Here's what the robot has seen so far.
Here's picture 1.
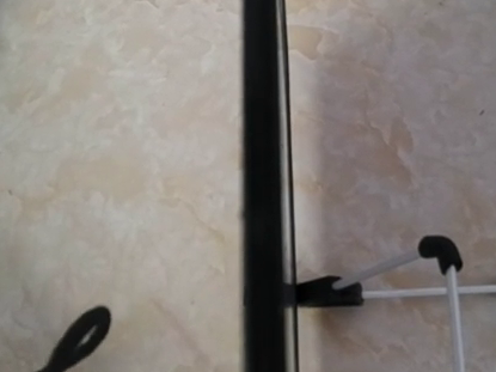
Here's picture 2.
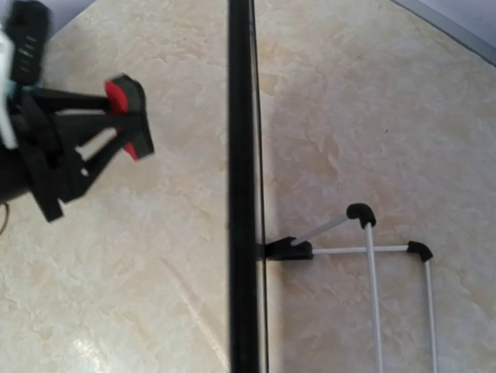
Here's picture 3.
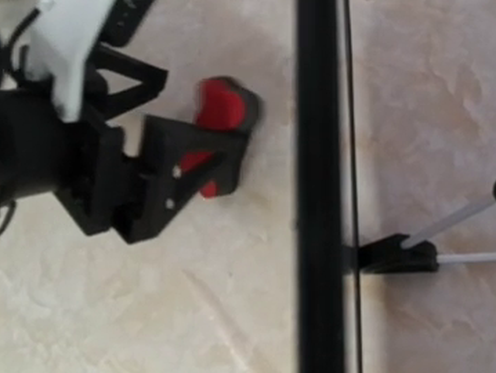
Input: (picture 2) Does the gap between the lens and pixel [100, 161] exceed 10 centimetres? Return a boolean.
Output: true
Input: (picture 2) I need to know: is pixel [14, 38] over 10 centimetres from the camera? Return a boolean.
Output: true
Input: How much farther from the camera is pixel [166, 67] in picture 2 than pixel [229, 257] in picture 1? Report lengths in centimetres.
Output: 9.9 centimetres
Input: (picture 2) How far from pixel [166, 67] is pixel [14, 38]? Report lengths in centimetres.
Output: 29.4 centimetres
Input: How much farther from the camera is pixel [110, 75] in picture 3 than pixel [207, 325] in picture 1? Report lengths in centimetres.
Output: 9.8 centimetres
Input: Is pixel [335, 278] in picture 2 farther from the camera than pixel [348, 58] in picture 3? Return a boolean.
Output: false
